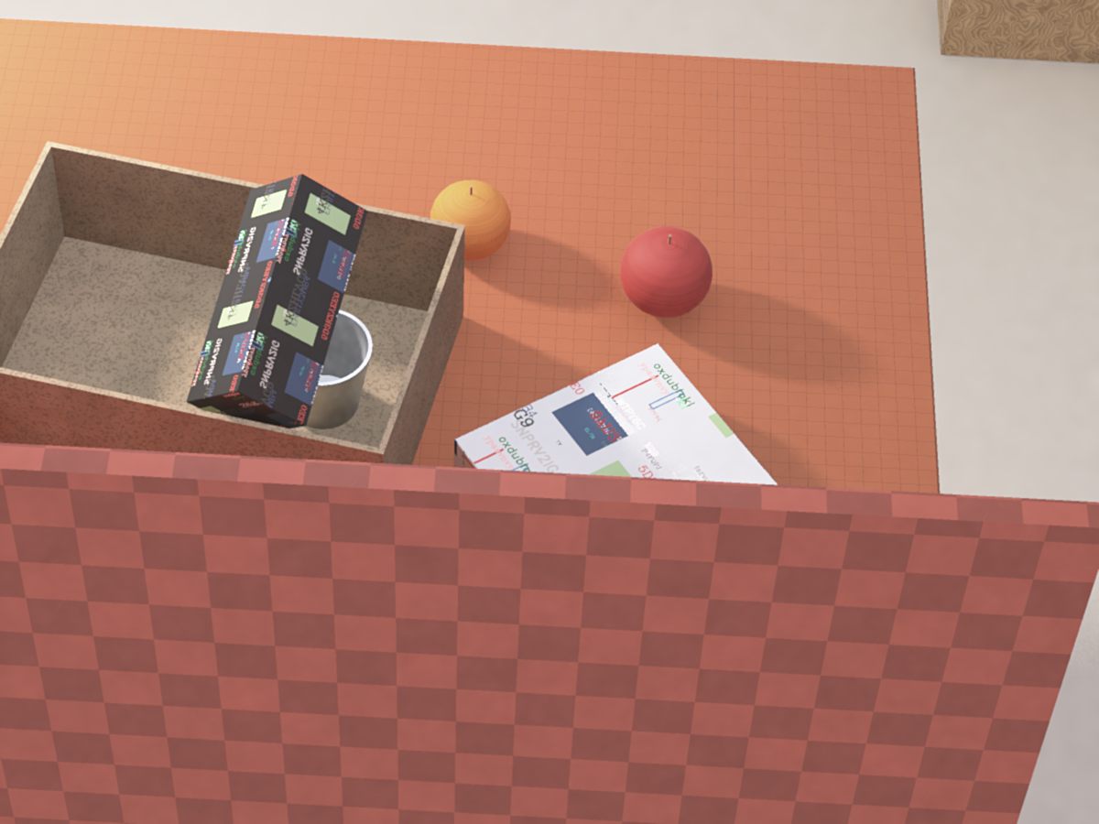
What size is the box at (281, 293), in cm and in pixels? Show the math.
Real size ≈ 20.7 cm
Opposite edges: (244, 419), (315, 181)
Size in the image = √((315 - 244)² + (419 - 181)²) = 248 px
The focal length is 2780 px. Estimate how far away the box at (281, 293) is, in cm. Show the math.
Distance from the camera = focal length × real size / size in the image = 2780 × 20.7 / 248 = 232.0 cm
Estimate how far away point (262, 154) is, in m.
2.615
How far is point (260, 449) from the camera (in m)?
2.279
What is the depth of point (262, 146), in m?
2.621
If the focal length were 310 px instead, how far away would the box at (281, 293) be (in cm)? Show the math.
Distance from the camera = focal length × real size / size in the image = 310 × 20.7 / 248 = 25.9 cm
